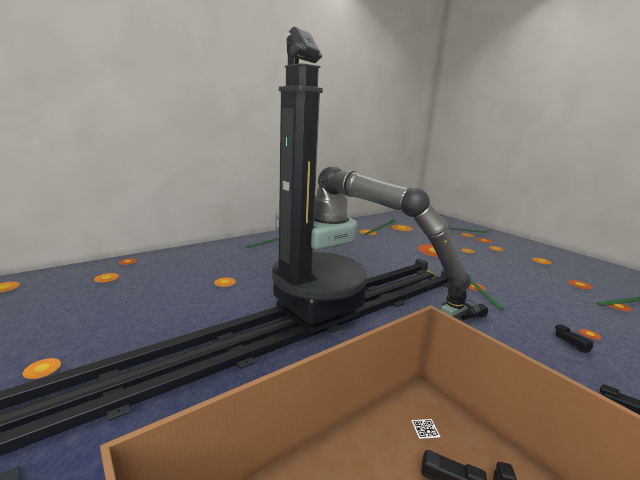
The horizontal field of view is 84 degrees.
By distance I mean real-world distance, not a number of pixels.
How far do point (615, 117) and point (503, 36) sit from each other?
106.5cm

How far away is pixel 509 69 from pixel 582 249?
151.3cm

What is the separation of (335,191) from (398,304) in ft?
2.291

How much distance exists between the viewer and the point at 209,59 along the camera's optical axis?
85.01 inches

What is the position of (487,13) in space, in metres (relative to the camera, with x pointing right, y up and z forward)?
(1.372, 1.855, 2.913)

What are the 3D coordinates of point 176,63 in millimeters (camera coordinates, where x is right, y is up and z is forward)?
(-831, 1023, 2061)

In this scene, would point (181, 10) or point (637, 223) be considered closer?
point (181, 10)

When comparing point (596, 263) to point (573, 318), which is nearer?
point (573, 318)

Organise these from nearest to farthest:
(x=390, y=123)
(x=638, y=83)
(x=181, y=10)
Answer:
(x=181, y=10), (x=638, y=83), (x=390, y=123)

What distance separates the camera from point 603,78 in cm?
238.6

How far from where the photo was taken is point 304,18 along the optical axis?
8.002ft

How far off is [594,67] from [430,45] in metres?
1.319

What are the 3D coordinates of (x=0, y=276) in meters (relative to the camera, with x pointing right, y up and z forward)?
(-1.671, -0.191, 1.860)

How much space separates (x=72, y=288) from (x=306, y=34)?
1.623 metres

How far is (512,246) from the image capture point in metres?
2.738

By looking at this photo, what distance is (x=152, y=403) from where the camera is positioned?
3.673 feet

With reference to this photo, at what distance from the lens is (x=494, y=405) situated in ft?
3.434

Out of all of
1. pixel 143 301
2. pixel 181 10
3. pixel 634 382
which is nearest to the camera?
pixel 634 382

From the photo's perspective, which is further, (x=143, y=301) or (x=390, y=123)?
(x=390, y=123)

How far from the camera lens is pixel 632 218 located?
7.812ft

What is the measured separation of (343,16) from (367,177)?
190.7 centimetres

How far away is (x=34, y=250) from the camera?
6.312 ft

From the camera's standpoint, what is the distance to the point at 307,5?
2424 mm
